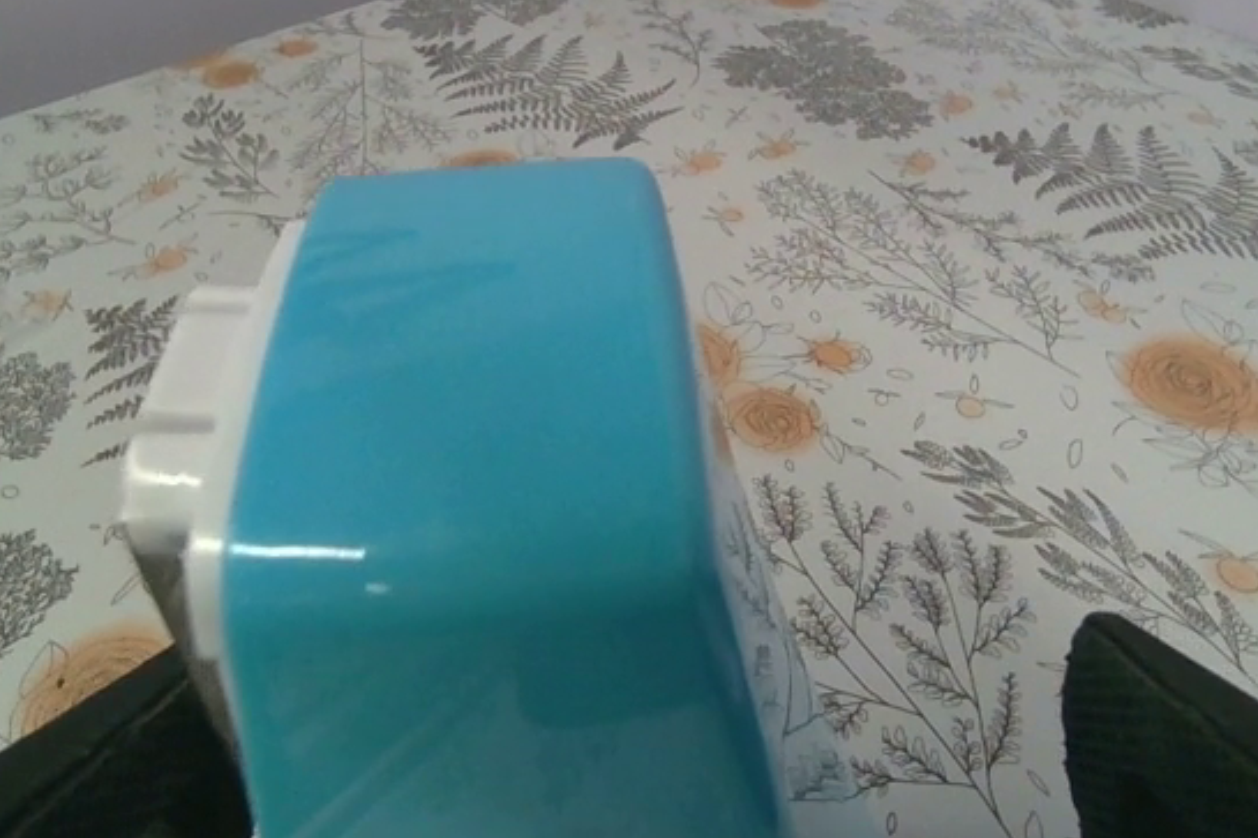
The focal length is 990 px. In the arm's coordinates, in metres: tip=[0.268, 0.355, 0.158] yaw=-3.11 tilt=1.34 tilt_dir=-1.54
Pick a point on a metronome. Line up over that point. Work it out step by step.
Metronome: pixel (469, 509)
Spot straight below the gripper: (672, 684)
Offset right in the image ≈ -0.010 m
Offset up in the image ≈ -0.020 m (measured in the arm's xy plane; from this camera angle, the point appears above the landing spot)
Image right, in the arm's axes = (cos(yaw), sin(yaw)) = (cos(-3.11), sin(-3.11)) = (-1.000, -0.032)
Image up, in the arm's axes = (-sin(yaw), cos(yaw)) = (0.032, -1.000)
Move = offset right × image right + offset up × image up = -0.010 × (-1.000, -0.032) + (-0.020) × (0.032, -1.000) = (0.009, 0.020) m
New position = tip + move = (0.268, 0.355) + (0.009, 0.020) = (0.277, 0.375) m
Length of the move = √(0.009² + 0.020²) = 0.022 m
Lined up to begin with (within 0.02 m)? 0.022 ≥ 0.02, so no
